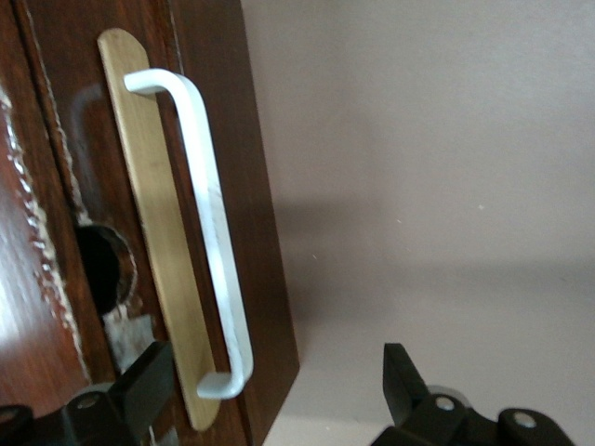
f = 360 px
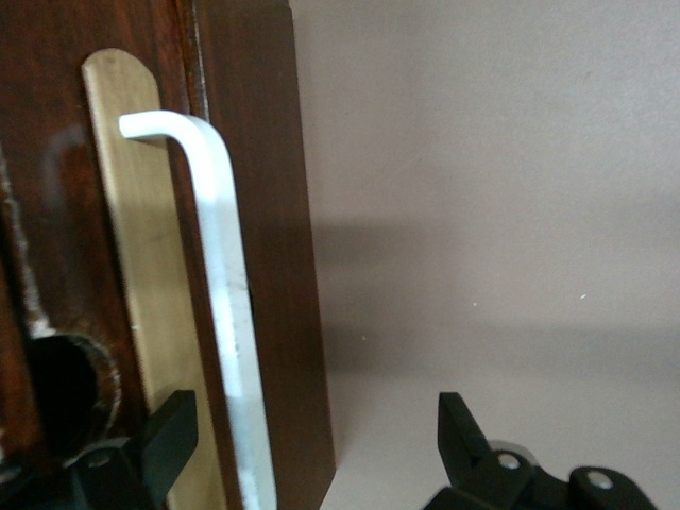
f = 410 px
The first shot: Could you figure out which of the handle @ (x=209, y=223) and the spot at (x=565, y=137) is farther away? Probably the spot at (x=565, y=137).
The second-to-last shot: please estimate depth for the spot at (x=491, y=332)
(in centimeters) It's 29.2 cm away.
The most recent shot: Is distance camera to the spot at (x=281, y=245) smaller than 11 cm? nope
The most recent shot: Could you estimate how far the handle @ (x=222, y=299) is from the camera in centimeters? Maybe 13.2 cm.
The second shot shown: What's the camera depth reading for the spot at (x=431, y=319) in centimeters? 27.4 cm from the camera.
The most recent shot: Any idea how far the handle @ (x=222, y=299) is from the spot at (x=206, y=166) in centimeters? Close to 4.2 cm.
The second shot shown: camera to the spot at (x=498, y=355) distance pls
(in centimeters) The spot at (x=498, y=355) sits about 26.5 cm away.
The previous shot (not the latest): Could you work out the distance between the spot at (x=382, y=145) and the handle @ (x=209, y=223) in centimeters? About 17.2 cm.
